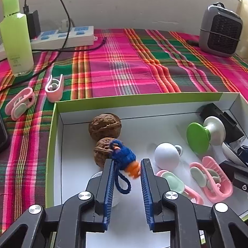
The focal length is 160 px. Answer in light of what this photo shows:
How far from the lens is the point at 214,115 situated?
0.585ft

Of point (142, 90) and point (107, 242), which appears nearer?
point (107, 242)

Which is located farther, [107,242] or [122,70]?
[122,70]

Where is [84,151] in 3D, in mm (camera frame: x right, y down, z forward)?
(-39, 27, 160)

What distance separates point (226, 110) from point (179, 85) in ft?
0.275

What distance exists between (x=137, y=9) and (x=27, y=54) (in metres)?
0.396

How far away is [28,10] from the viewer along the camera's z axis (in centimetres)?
26.1

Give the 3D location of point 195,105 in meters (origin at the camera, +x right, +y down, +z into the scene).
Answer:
(0.090, -0.023, 0.192)

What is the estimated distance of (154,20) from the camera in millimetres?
479

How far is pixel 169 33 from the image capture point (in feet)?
1.403

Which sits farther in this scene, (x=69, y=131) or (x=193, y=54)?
(x=193, y=54)

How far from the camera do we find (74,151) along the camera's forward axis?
0.158 m

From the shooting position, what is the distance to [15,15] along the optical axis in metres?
0.171

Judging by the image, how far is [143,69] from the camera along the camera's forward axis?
0.262 meters

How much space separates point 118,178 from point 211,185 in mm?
84

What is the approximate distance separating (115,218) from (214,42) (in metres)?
0.422

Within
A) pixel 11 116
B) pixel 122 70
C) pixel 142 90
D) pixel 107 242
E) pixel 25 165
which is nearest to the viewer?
pixel 107 242

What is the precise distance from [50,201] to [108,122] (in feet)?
0.282

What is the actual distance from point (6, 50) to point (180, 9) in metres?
0.550

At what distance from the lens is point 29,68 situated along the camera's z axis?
9.69 inches

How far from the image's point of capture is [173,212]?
2.76 inches

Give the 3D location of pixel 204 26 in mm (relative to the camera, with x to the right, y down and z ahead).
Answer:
(197, -241, 316)

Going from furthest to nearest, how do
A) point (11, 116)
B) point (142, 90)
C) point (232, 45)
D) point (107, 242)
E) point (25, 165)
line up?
point (232, 45)
point (142, 90)
point (11, 116)
point (25, 165)
point (107, 242)
